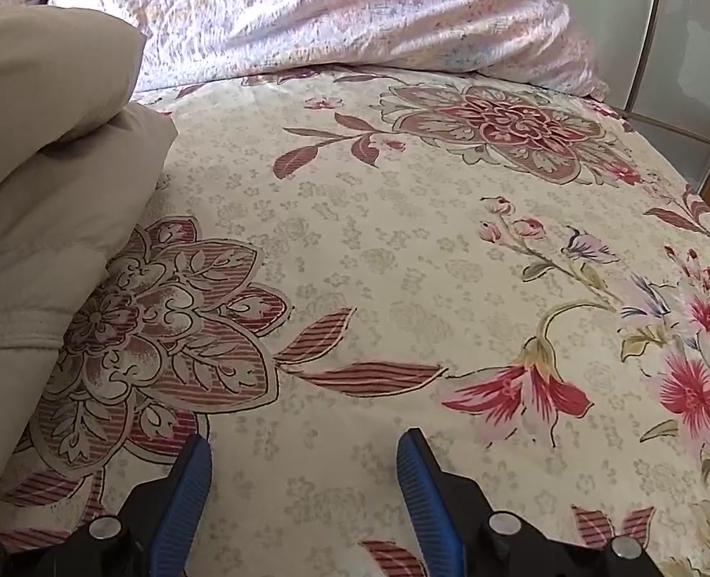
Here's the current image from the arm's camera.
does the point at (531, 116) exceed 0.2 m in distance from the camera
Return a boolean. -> True
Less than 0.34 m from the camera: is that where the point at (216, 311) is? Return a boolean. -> True
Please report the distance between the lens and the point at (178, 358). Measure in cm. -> About 14.2 cm
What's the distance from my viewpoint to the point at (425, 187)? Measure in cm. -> About 22.2 cm
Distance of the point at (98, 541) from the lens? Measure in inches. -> About 2.4 in
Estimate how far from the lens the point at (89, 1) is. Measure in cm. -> About 29.2 cm
